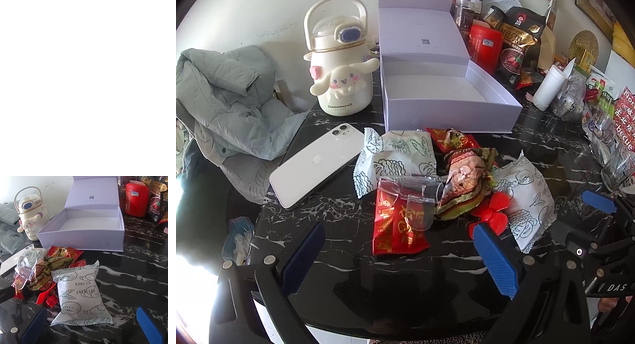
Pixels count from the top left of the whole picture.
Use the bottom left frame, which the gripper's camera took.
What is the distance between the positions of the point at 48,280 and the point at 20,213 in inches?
10.54

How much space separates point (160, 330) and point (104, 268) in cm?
17.4

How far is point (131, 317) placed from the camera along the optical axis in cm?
13.9

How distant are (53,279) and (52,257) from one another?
4.3cm

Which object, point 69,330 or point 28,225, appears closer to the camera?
point 69,330

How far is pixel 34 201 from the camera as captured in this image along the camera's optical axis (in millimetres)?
269

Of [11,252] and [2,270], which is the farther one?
[11,252]

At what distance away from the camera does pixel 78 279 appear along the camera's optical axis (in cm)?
14.8

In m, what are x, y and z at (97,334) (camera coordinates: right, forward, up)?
(0.019, 0.130, -0.110)

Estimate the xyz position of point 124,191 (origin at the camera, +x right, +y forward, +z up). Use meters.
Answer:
(0.175, 0.396, 0.326)

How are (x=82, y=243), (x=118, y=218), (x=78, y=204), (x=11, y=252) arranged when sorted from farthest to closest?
(x=11, y=252) → (x=78, y=204) → (x=118, y=218) → (x=82, y=243)

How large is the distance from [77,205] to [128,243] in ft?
0.87

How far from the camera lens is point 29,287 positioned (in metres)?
0.19

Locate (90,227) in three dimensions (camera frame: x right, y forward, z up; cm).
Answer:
(2.0, 35.9, 11.4)

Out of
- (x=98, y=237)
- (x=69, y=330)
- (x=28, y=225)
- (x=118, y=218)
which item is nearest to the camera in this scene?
(x=69, y=330)

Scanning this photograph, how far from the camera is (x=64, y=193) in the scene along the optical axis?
66.9 centimetres

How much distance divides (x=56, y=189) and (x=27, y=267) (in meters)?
0.72

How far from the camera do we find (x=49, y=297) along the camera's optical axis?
164mm

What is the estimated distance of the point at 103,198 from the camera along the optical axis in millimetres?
383

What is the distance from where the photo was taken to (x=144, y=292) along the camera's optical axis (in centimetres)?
16.6

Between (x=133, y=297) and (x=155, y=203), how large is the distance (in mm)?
396

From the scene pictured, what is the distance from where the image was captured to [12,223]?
65.6cm

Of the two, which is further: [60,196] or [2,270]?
[60,196]
